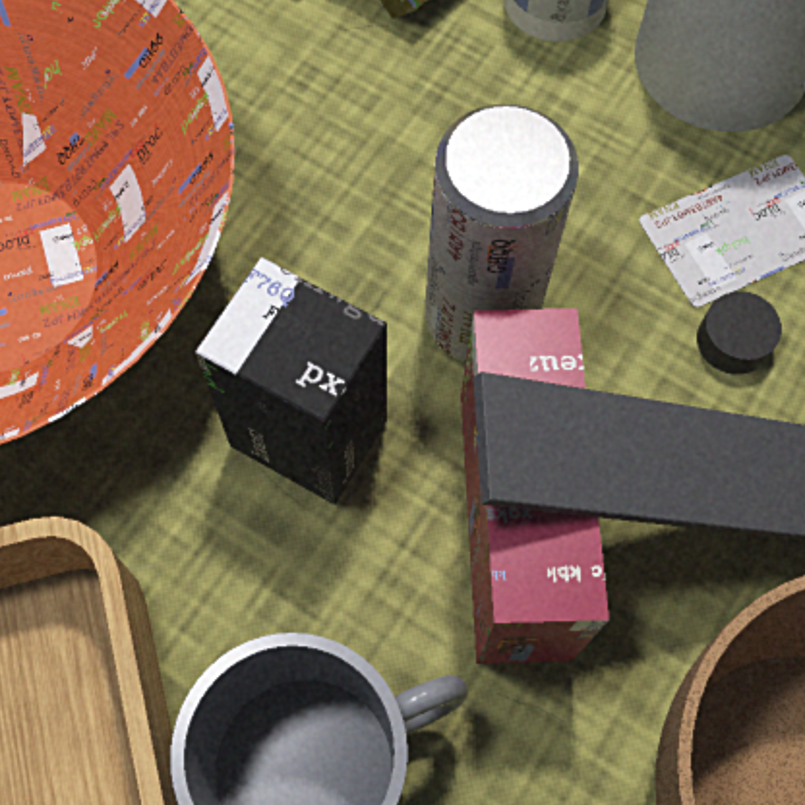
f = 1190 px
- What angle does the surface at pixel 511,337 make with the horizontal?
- 0°
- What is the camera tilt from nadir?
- 21°
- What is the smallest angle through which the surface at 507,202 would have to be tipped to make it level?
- 2°
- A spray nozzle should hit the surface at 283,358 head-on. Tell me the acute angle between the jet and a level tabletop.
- 90°
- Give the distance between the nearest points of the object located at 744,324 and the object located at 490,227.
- 0.074 m
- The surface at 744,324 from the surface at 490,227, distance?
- 0.167 m
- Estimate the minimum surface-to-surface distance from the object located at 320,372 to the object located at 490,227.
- 0.043 m
